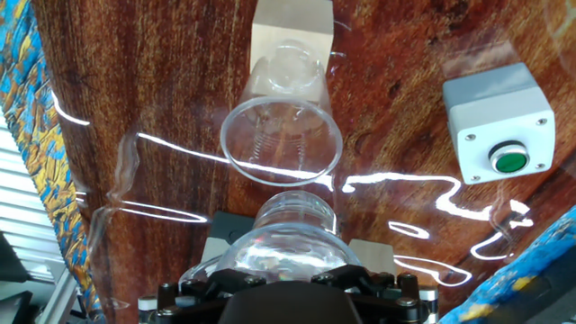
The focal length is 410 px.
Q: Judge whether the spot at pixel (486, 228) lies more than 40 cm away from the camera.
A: Yes.
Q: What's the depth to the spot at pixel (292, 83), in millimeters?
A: 258 mm.
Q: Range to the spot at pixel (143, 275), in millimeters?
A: 699 mm.
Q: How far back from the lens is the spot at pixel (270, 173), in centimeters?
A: 28.0 cm.
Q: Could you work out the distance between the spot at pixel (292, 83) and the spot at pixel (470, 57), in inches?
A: 7.7 in.
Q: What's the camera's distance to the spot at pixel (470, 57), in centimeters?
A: 36.5 cm.
